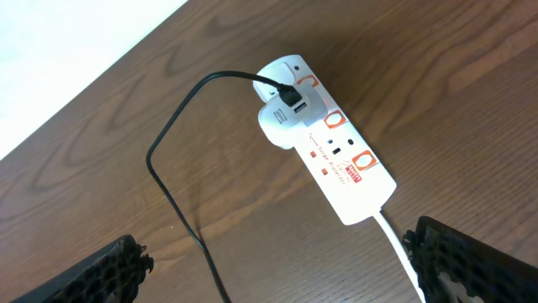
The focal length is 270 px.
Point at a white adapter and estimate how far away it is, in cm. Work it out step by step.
Position in the image: (308, 126)
Edges: (326, 197), (378, 158)
Size in the image = √((378 − 326)² + (197 − 158)²) = 65 px
True size ≈ 6.5 cm
Depth = focal length × true size / size in the image = 270 × 6.5 / 65 = 27.0 cm
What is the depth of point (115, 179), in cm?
41.3
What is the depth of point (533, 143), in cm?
24.7
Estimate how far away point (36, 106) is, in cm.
46.6
